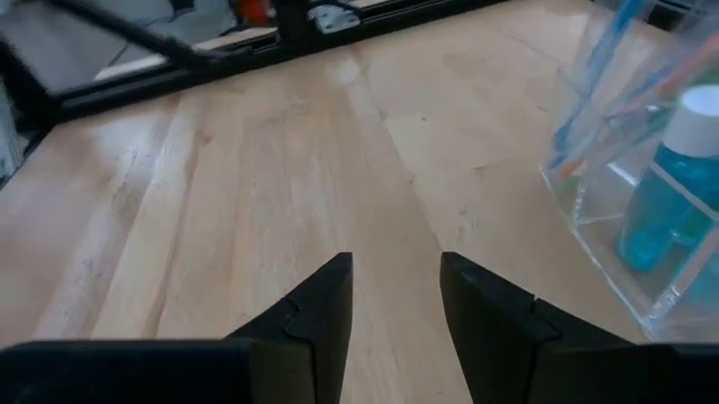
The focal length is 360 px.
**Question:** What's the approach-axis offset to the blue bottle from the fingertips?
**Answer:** Approx. 0.055 m.

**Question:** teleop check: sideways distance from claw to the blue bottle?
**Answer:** Right: 0.128 m.

